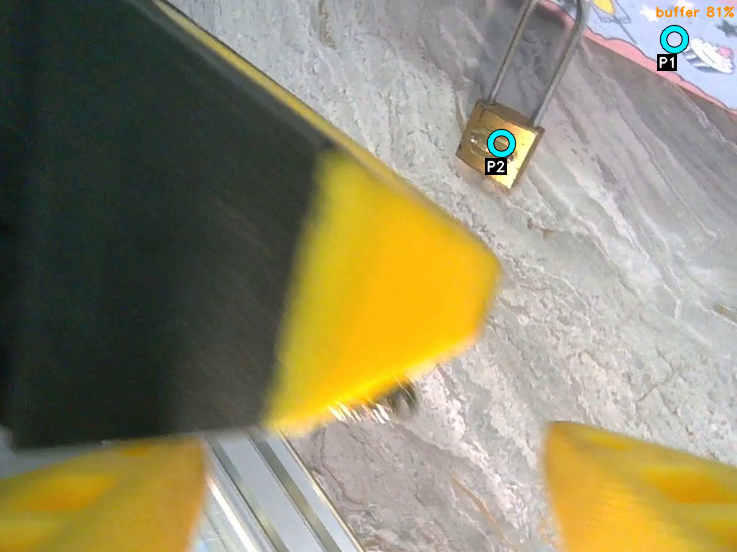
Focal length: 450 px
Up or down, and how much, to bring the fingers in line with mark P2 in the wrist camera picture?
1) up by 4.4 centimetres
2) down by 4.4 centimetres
1)
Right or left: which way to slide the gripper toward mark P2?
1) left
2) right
2)
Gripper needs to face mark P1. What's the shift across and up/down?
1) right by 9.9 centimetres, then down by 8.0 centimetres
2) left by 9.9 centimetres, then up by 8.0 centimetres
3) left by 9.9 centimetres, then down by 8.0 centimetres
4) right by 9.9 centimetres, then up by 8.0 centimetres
4)
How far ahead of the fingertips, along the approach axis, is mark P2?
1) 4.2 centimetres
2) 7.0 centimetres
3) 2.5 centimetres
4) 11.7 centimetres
4)
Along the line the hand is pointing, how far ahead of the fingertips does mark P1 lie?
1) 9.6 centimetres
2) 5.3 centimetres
1)
